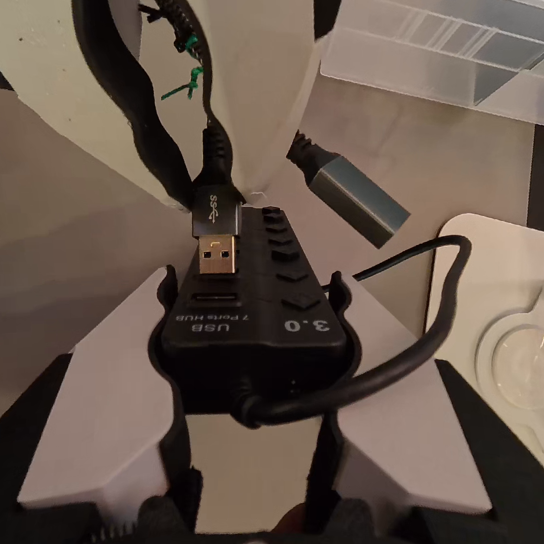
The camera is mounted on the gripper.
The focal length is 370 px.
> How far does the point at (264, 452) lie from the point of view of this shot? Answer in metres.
about 0.250 metres
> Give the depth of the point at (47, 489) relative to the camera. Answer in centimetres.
about 5.7 centimetres
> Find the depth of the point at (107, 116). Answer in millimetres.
about 90 millimetres
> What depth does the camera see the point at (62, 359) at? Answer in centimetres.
about 8.5 centimetres
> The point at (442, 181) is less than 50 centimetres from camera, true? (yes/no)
yes
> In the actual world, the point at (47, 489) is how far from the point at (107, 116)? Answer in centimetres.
about 7.9 centimetres
